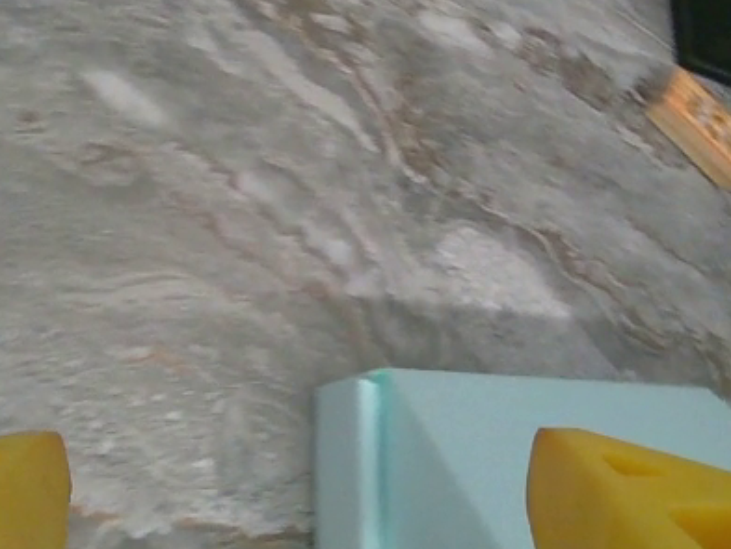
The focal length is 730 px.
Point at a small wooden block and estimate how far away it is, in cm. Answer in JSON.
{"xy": [689, 112], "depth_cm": 35.9}
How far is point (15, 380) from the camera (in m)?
0.221
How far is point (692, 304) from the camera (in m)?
0.342
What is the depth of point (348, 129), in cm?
29.5
